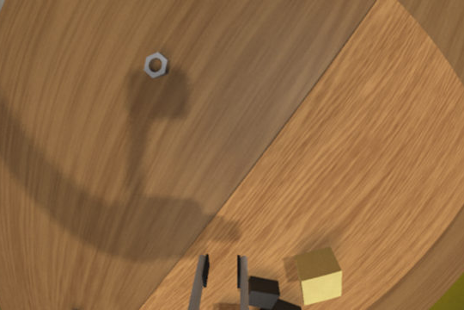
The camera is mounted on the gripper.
### Is the gripper going to be short of the block located at [319, 275] even after moving 4 centimeters in the direction it points?
no

### How close are the fingertips to the block located at [263, 292], distance-wise?
The block located at [263, 292] lies roughly 8.1 centimeters from the fingertips.

### Tell me how much farther the gripper must advance to line up with the nut located at [151, 62].
Counting only the direction the gripper points, the nut located at [151, 62] is ahead of the jaw tips by 5.5 centimeters.

### gripper to the nut located at [151, 62]: go left or go right?
The nut located at [151, 62] lies to the gripper's left.

